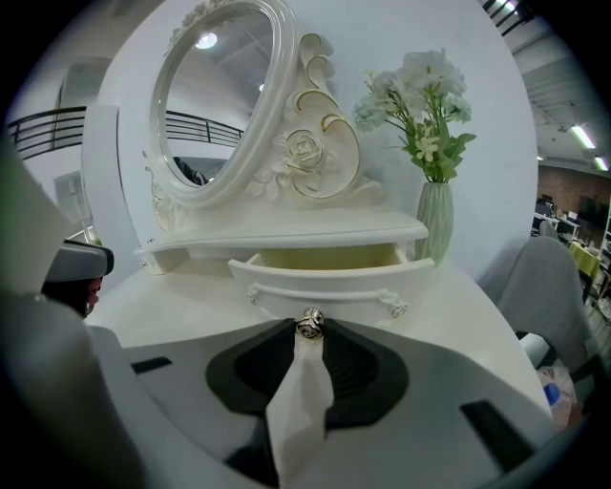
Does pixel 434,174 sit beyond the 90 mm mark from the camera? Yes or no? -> yes
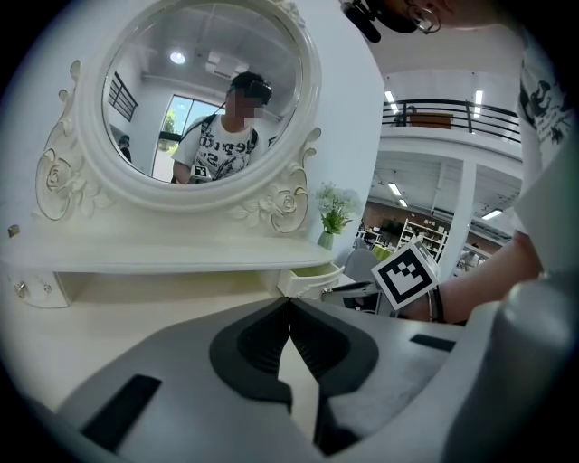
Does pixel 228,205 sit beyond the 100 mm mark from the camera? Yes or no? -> yes
